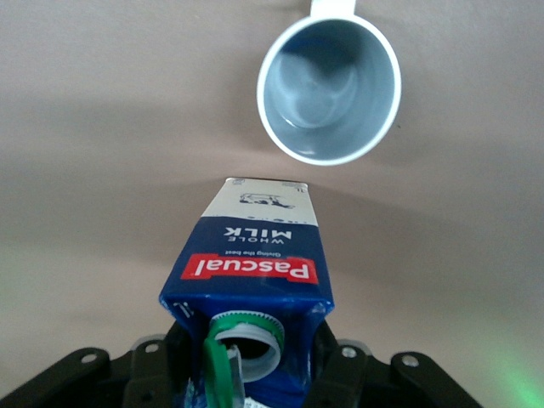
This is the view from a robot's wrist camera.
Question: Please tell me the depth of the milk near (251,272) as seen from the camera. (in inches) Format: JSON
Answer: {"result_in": 6}

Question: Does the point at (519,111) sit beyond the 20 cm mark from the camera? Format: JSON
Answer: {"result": true}

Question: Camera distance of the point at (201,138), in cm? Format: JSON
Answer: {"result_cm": 29}

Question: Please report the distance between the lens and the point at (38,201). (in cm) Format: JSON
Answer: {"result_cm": 32}

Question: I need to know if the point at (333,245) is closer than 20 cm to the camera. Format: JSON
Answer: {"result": false}

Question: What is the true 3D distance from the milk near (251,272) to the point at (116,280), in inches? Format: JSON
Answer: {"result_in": 11}

